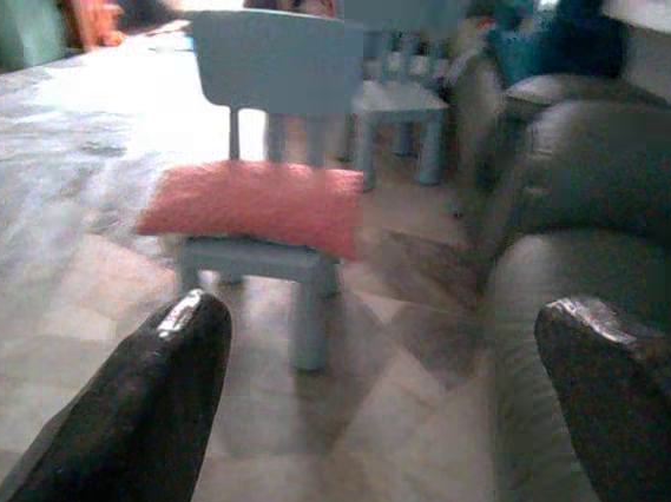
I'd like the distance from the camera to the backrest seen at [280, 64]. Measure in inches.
Approximately 39.8 inches
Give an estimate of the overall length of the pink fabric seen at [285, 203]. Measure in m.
Approximately 0.425 metres
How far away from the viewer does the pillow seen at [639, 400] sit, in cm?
Approximately 7.1 centimetres
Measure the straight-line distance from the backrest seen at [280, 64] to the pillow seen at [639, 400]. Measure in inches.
Approximately 42.0 inches
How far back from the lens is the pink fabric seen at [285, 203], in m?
Approximately 0.961 metres
